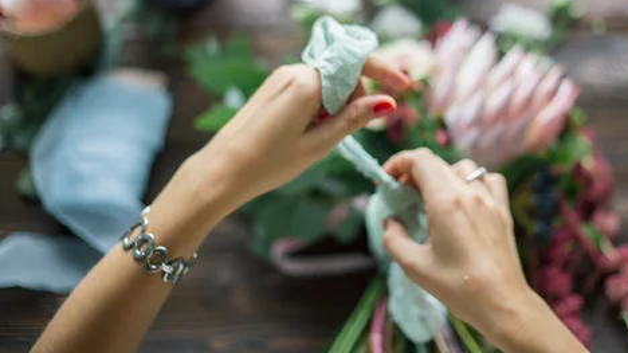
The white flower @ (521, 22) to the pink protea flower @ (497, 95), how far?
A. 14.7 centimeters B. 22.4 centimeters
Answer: B
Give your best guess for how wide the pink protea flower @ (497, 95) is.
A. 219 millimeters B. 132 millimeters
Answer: B
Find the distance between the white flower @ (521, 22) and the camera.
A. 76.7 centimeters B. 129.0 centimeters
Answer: B
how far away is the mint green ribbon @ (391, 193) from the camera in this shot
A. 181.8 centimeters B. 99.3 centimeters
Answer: B
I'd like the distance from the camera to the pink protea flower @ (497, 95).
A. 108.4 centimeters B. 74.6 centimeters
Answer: A
